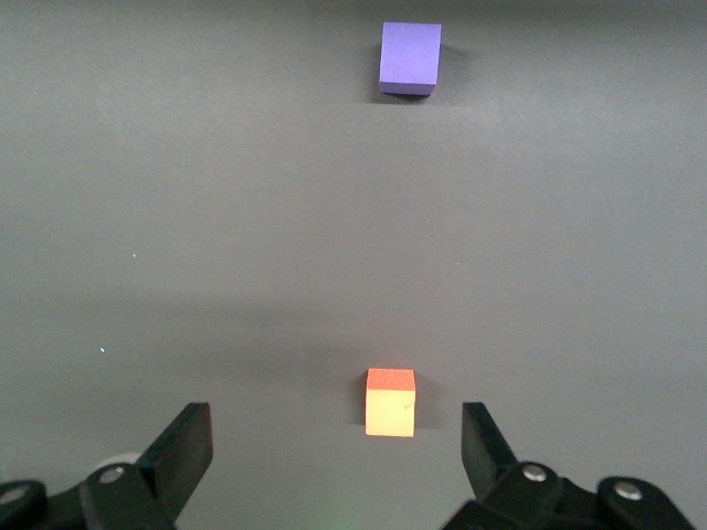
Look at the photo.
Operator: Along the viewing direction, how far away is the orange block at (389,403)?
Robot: Approximately 52.3 cm.
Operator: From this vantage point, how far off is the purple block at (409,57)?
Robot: Approximately 44.8 cm.
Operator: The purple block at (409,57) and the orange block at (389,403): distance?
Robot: Approximately 39.5 cm.
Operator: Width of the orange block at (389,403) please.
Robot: Approximately 6.2 cm.
